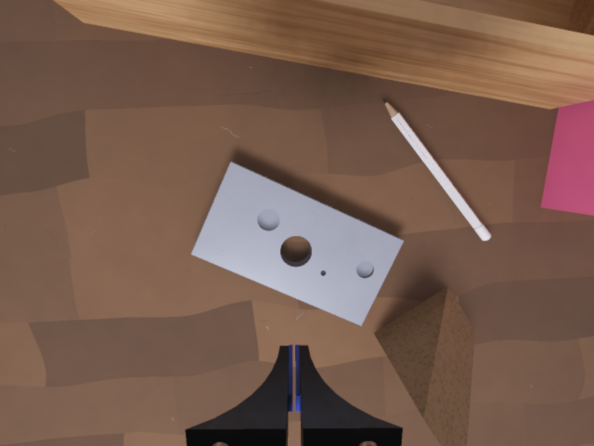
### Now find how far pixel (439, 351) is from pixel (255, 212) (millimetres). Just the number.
162

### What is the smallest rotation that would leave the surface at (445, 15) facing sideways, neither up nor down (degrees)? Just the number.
90

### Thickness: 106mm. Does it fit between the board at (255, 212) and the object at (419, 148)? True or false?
false

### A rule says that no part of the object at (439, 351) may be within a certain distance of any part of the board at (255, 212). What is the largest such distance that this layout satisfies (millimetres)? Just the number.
19

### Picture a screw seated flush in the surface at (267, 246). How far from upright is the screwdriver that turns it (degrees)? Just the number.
0

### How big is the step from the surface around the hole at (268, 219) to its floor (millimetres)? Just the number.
4

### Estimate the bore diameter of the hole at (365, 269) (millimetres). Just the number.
14

